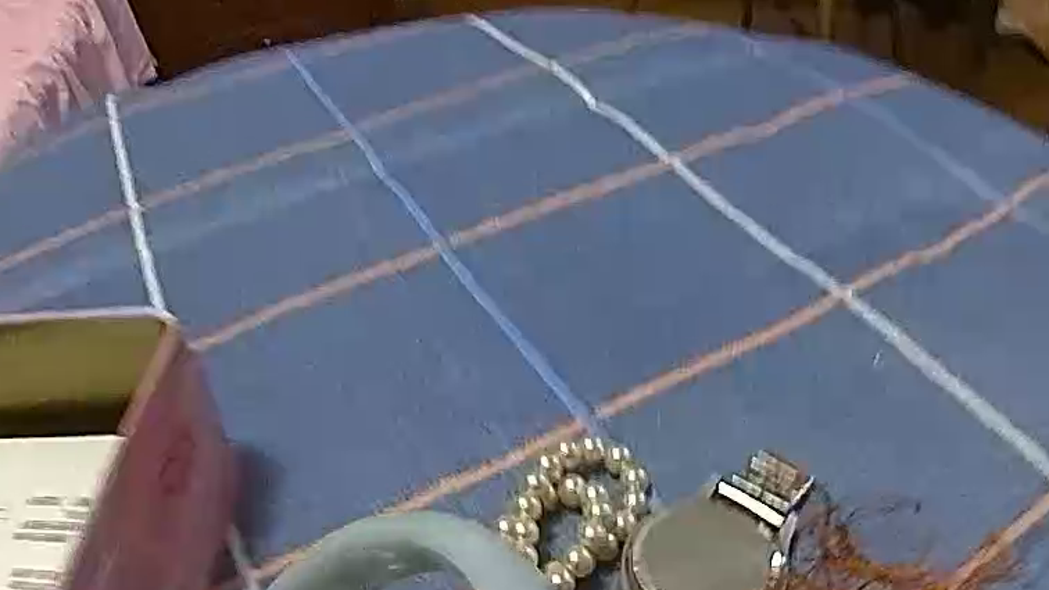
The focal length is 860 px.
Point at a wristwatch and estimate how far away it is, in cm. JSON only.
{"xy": [711, 562], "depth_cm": 17.5}
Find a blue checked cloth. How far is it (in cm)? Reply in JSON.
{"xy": [425, 249], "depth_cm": 26.9}
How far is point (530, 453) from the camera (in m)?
0.21
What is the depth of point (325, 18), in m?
1.56
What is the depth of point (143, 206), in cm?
29.7
